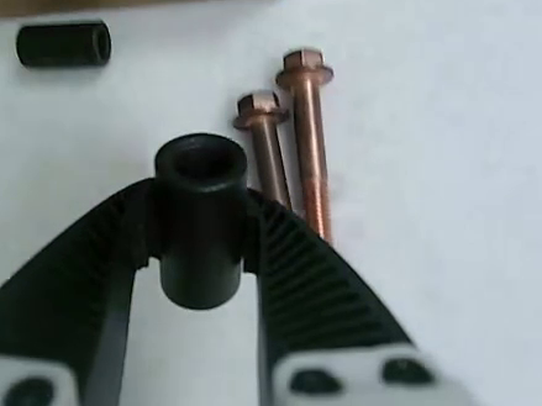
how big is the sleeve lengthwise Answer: ~4.3 centimeters
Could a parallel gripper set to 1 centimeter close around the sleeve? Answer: no
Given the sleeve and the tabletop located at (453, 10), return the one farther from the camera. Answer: the tabletop
